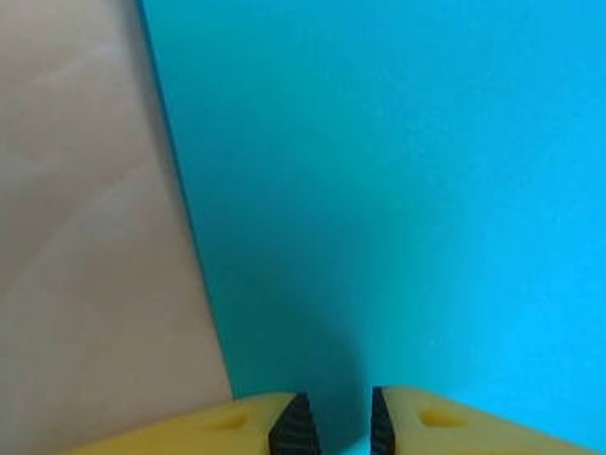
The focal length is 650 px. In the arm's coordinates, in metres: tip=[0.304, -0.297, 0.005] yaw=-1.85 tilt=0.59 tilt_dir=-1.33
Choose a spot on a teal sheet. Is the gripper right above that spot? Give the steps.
Teal sheet: pixel (440, 0)
Going straight down, the gripper lands at: (330, 415)
Error right in the image ≈ 0.016 m
Error up in the image ≈ 0.059 m
Image right, in the arm's axes = (cos(yaw), sin(yaw)) = (cos(-1.85), sin(-1.85)) = (-0.276, -0.961)
Image up, in the arm's axes = (-sin(yaw), cos(yaw)) = (0.961, -0.276)
Move = error right · image right + error up · image up = 0.016 · (-0.276, -0.961) + 0.059 · (0.961, -0.276) = (0.052, -0.032) m
New position = tip + move = (0.304, -0.297) + (0.052, -0.032) = (0.356, -0.329) m
Distance to move = √(0.052² + (-0.032)²) = 0.061 m
Lined up (within 0.02 m)? 0.061 ≥ 0.02, so no
